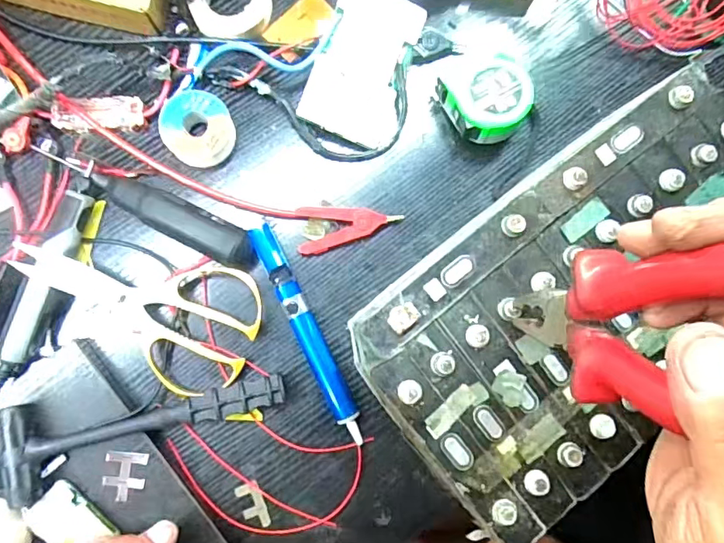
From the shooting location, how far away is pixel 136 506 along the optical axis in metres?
0.390

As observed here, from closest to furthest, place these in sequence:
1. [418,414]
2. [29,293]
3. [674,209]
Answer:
1. [674,209]
2. [418,414]
3. [29,293]

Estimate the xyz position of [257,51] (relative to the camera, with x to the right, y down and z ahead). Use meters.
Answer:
(-0.083, -0.174, 0.415)

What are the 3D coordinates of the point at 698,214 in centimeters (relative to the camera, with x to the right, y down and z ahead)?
(11.8, -2.0, 18.4)

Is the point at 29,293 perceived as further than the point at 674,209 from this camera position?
Yes

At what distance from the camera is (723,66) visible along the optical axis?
1.554 feet

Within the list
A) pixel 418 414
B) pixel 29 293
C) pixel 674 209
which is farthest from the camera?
pixel 29 293

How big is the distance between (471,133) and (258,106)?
7.04 inches

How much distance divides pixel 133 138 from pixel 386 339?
10.49 inches

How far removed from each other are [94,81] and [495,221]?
33.9 cm

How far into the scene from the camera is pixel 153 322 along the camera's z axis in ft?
1.328

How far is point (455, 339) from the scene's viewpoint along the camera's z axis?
339 millimetres

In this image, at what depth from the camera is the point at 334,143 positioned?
442 millimetres

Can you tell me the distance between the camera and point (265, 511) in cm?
41.5

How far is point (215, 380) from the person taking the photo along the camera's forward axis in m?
0.425

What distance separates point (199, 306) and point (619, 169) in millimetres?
322

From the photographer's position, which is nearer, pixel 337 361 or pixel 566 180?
pixel 566 180

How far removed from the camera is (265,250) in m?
0.419

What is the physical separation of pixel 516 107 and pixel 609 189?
106 mm

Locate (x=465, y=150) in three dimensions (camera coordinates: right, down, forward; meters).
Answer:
(0.090, -0.104, 0.455)

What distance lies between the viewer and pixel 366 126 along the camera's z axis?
435mm

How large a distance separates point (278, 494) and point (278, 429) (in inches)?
2.02

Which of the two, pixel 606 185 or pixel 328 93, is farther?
pixel 328 93
